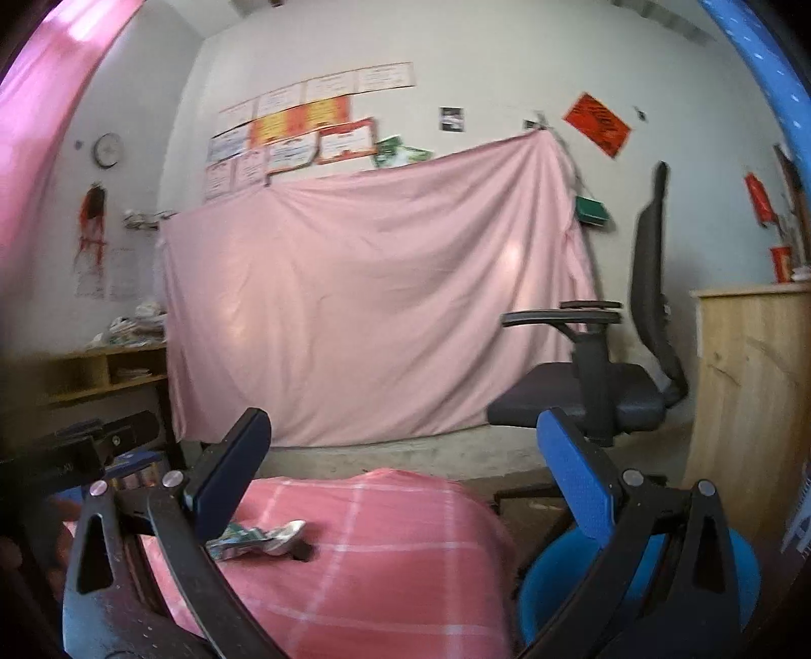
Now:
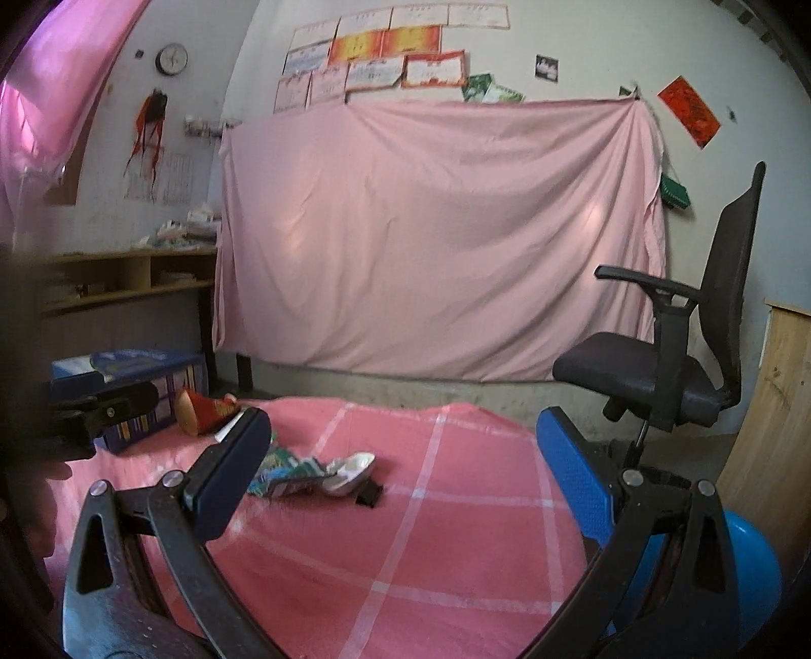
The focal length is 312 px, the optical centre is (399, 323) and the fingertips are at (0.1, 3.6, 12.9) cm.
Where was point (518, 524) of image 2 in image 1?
[427, 564]
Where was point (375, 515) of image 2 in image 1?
[306, 566]
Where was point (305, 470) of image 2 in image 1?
[250, 537]
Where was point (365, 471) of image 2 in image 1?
[297, 534]
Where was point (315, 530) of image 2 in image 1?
[258, 581]
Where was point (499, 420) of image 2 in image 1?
[415, 478]
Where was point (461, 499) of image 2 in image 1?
[377, 548]
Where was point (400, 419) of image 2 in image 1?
[328, 489]
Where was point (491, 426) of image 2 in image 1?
[407, 484]
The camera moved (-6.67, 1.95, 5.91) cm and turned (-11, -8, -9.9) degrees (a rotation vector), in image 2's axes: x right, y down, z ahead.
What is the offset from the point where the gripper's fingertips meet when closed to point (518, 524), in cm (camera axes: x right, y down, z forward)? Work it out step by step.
In image 1: (427, 564)
Lens distortion: too large to triangulate
Depth by eye ≈ 18.0 cm
Right of the camera ≈ 8.6 cm
Down from the camera ≈ 14.7 cm
Offset = (right, down, depth) - fingertips = (8.6, 14.7, 18.0) - (0.1, 3.6, 12.9) = (8.5, 11.1, 5.1) cm
Between the fingers? no
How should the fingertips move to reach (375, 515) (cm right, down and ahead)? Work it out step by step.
In image 1: (306, 566)
Lens distortion: too large to triangulate
Depth by eye ≈ 20.1 cm
Right of the camera ≈ -1.9 cm
Down from the camera ≈ 14.4 cm
Offset = (right, down, depth) - fingertips = (-1.9, 14.4, 20.1) - (0.1, 3.6, 12.9) = (-2.0, 10.8, 7.2) cm
Between the fingers? no
